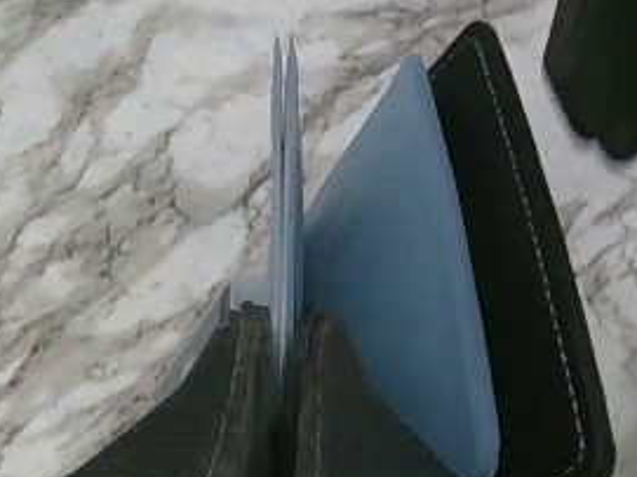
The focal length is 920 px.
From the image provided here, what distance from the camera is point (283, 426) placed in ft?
0.311

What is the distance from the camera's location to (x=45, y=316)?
0.358 m

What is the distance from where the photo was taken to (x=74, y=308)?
1.180 feet

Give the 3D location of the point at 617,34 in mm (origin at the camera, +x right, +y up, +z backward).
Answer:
(37, 26, -114)

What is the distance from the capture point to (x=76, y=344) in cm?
35.2

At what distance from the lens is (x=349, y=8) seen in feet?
1.512

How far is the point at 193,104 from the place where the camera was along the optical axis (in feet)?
1.385

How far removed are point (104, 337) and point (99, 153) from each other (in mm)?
92

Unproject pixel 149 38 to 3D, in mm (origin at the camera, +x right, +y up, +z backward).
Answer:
(-82, 97, -446)

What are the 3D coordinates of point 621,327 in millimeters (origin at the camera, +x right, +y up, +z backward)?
(119, -35, -359)

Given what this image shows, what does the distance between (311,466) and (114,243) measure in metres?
0.306

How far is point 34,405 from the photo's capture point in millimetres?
337

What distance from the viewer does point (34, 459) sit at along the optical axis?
325 millimetres

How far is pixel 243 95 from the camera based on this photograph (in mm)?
425
